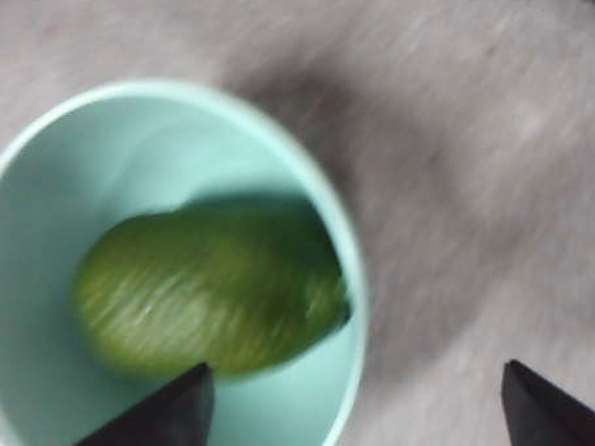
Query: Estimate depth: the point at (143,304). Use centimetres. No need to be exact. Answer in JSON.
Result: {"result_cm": 17}
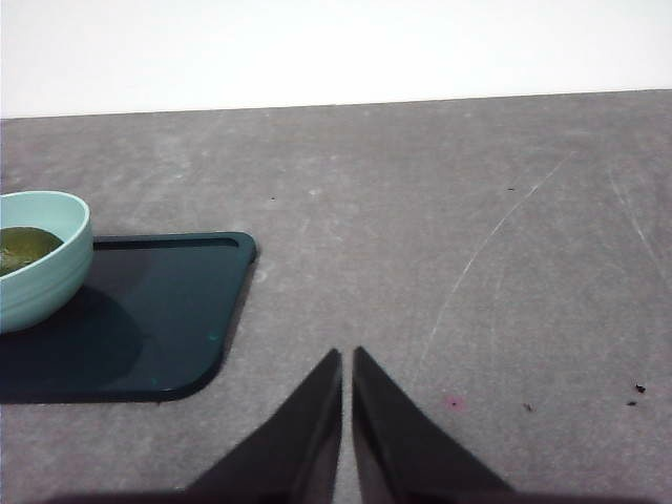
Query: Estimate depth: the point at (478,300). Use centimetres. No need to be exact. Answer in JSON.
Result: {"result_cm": 31}
